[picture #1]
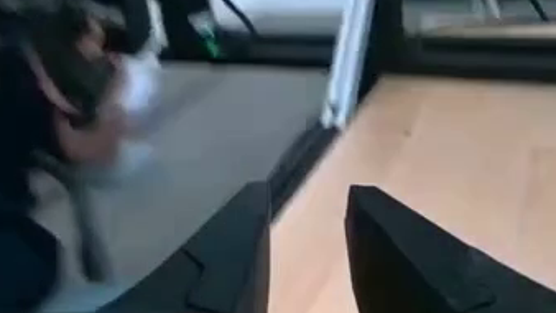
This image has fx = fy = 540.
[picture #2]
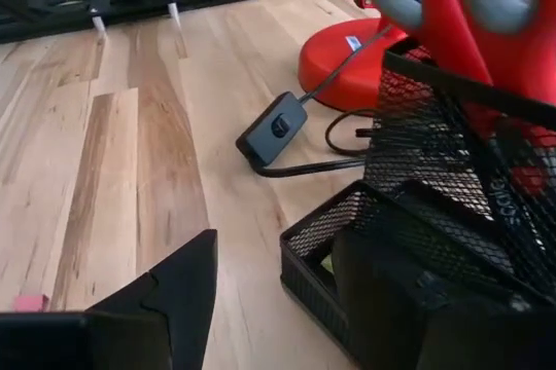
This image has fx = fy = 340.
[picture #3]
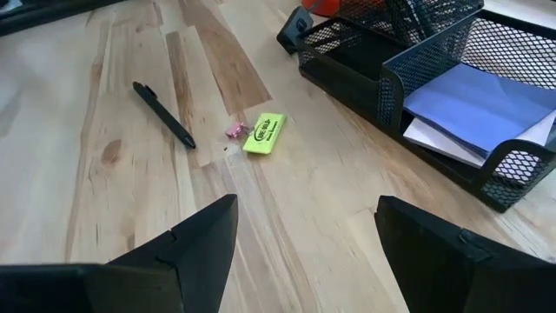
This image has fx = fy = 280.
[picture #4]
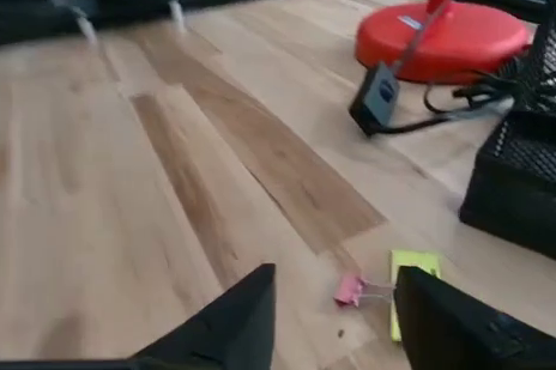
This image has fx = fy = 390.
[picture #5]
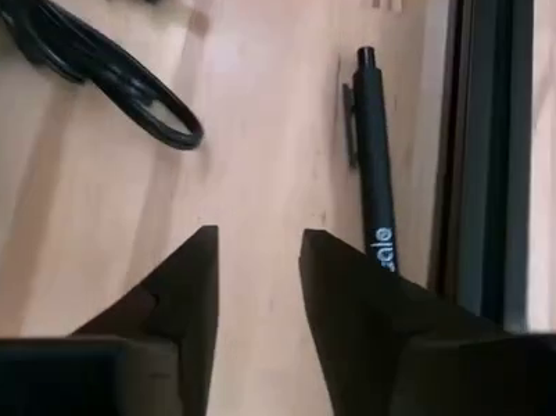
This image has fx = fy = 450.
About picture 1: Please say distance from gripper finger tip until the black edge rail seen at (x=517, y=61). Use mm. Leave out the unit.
420
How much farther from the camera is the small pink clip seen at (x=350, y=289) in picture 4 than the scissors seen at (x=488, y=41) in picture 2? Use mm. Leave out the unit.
76
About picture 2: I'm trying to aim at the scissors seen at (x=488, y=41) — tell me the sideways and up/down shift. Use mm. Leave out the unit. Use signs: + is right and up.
(+53, +60)
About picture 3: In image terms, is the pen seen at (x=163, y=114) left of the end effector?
yes
